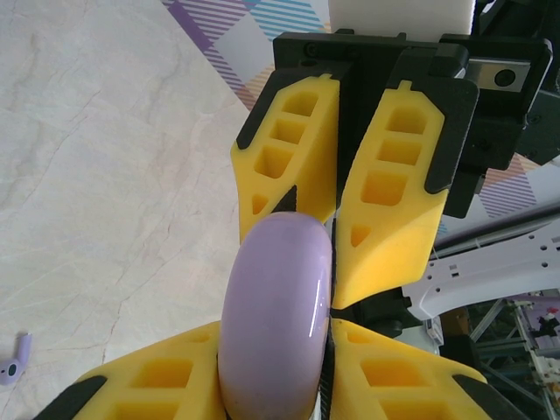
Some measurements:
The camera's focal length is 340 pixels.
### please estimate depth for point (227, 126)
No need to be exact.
approx. 529 mm

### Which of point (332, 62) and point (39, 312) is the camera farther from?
point (39, 312)

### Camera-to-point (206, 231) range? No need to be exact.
approx. 411 mm

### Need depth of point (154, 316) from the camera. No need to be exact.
approx. 318 mm

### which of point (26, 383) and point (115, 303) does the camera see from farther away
point (115, 303)

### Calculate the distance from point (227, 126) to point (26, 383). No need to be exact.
approx. 400 mm

